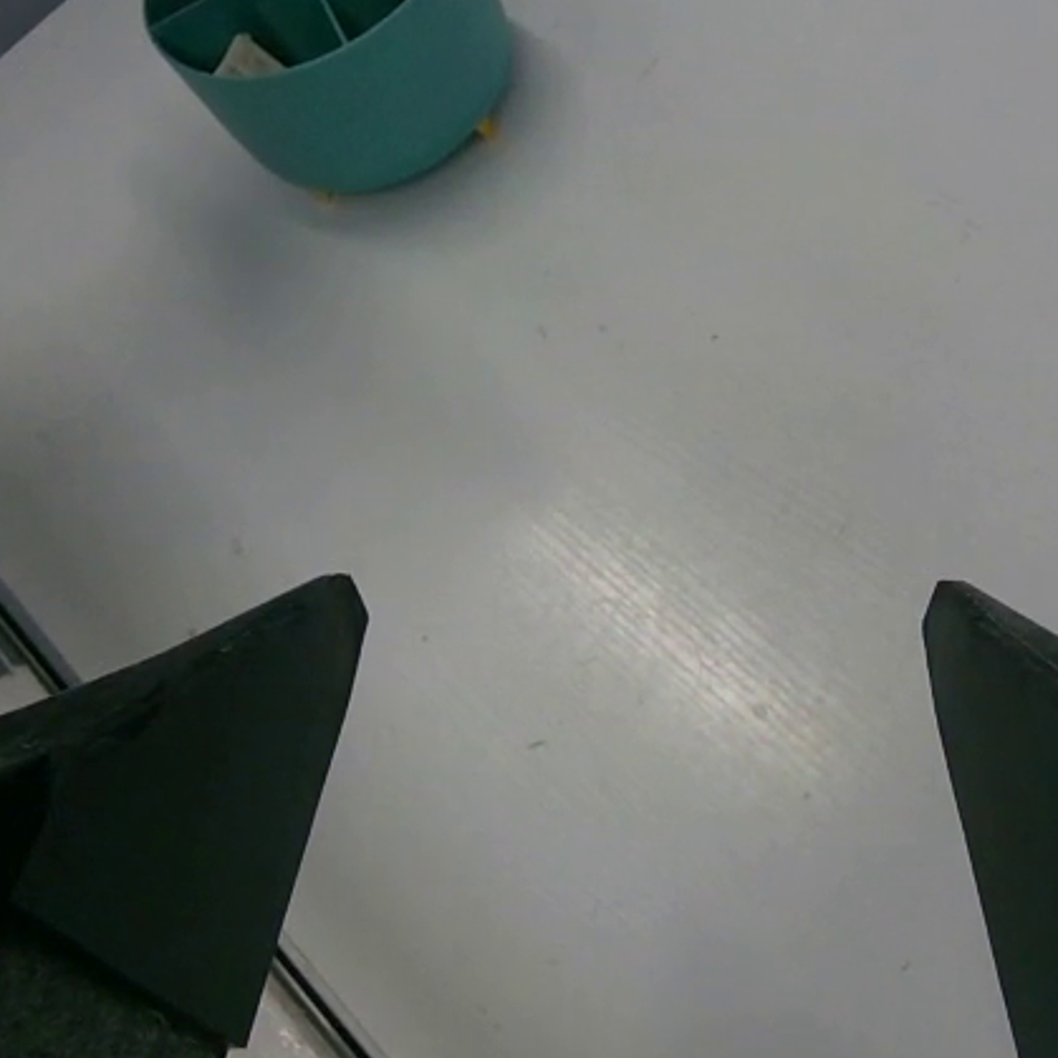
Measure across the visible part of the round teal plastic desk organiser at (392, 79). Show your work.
Physical size ≈ 15.4 cm
Opposite edges: (152, 35), (508, 35)
Size in pixels = 508 - 152 = 356 px
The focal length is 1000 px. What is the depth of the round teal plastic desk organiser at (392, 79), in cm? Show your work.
Distance = focal length · physical size / size in pixels = 1000 · 15.4 / 356 = 43.3 cm
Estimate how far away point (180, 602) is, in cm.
41.7
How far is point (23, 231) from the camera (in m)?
0.530
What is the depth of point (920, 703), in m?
0.340
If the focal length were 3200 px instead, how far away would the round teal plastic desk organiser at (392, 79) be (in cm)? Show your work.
Distance = focal length · physical size / size in pixels = 3200 · 15.4 / 356 = 138.4 cm
